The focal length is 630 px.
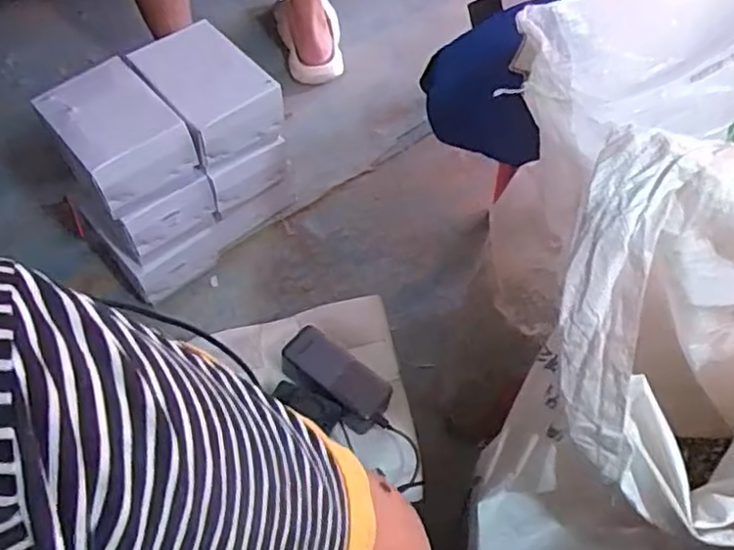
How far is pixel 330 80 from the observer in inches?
49.50

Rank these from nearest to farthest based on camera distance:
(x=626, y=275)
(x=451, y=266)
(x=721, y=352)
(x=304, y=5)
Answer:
1. (x=626, y=275)
2. (x=721, y=352)
3. (x=451, y=266)
4. (x=304, y=5)

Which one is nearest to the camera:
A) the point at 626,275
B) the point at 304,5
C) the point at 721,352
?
the point at 626,275

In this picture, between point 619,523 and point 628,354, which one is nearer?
point 628,354

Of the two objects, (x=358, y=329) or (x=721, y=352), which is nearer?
(x=721, y=352)

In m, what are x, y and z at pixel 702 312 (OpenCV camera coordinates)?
(0.273, 0.031, 0.516)

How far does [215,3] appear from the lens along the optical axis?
142.6cm

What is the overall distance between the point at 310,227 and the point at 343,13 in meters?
0.625

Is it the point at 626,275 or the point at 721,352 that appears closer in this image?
the point at 626,275

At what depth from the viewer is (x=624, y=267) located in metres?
0.390

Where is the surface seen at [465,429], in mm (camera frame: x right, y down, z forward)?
(137, 215, 881)

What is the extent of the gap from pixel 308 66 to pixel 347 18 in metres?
0.275

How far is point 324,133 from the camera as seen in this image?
47.40 inches

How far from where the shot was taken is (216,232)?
3.251ft

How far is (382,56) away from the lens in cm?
132.6

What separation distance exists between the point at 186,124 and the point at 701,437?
72.1cm

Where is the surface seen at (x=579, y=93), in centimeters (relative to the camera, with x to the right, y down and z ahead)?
(16.0, -13.7, 47.6)

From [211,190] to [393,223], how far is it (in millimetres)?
338

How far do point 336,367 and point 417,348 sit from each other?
0.300m

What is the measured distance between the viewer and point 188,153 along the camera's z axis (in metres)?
0.832

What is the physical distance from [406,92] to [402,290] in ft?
1.455

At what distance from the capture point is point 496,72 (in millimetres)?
911

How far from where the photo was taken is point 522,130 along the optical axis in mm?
914
